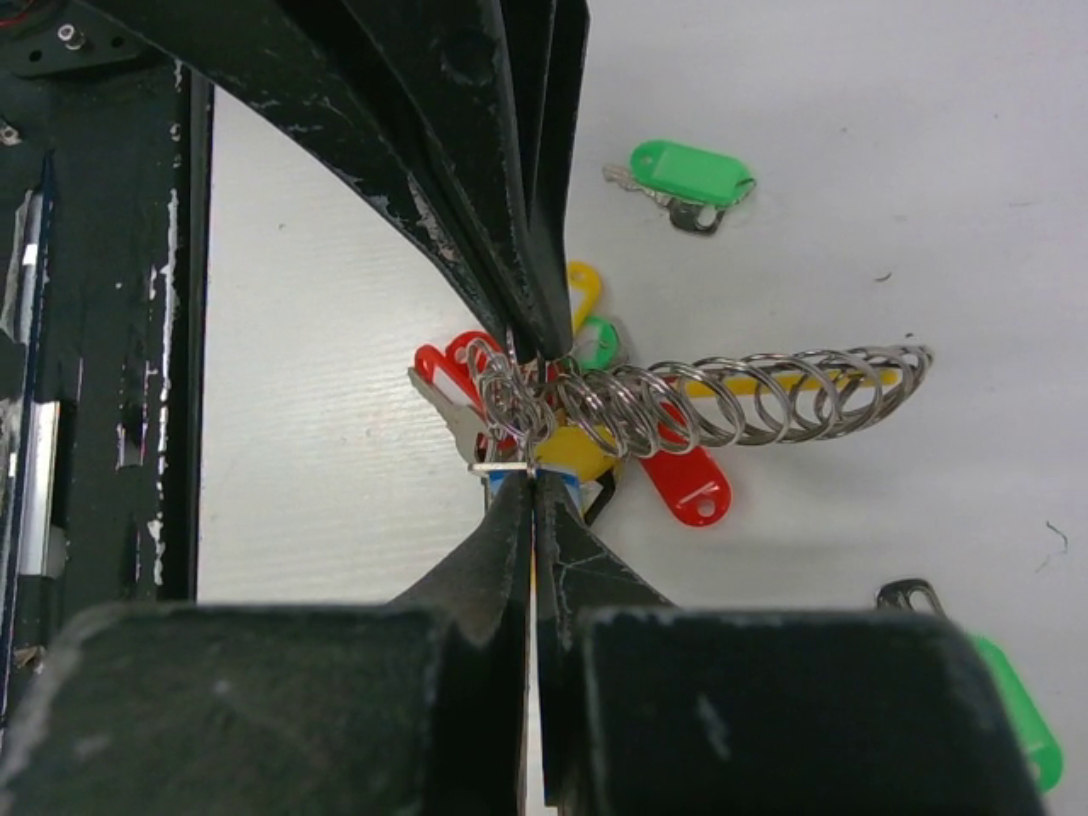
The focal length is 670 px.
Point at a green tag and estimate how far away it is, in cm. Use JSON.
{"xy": [692, 174], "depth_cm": 25.7}
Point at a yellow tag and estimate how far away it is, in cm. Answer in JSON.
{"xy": [583, 279], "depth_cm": 25.6}
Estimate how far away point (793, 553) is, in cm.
22.7
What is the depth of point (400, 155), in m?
0.108
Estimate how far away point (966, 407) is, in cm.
23.2
